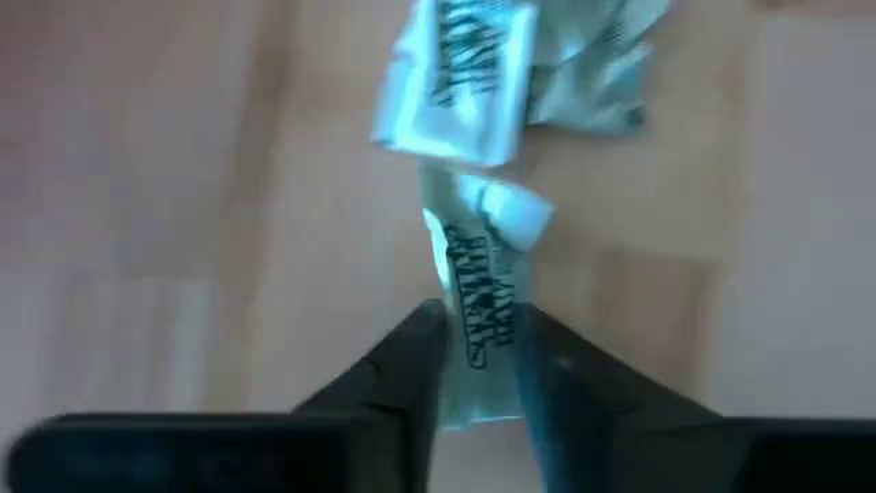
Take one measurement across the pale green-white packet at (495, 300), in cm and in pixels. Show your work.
Real size ≈ 5.1 cm
Endpoints: (485, 177), (505, 418)
Size in pixels = √((505 − 485)² + (418 − 177)²) = 242 px
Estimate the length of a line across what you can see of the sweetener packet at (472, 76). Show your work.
Real size ≈ 3.2 cm
Endpoints: (392, 62), (528, 87)
Size in pixels = √((528 − 392)² + (87 − 62)²) = 138 px
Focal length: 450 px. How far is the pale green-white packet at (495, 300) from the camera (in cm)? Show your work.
Distance = focal length × real size / size in pixels = 450 × 5.1 / 242 = 9.5 cm
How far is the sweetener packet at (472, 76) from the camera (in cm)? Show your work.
Distance = focal length × real size / size in pixels = 450 × 3.2 / 138 = 10.4 cm
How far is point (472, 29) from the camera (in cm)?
9.9
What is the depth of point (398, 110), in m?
0.101
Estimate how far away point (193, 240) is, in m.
0.101
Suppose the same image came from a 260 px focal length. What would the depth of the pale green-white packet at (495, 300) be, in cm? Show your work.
Distance = focal length × real size / size in pixels = 260 × 5.1 / 242 = 5.5 cm
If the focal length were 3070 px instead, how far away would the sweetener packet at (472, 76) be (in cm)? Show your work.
Distance = focal length × real size / size in pixels = 3070 × 3.2 / 138 = 71.2 cm
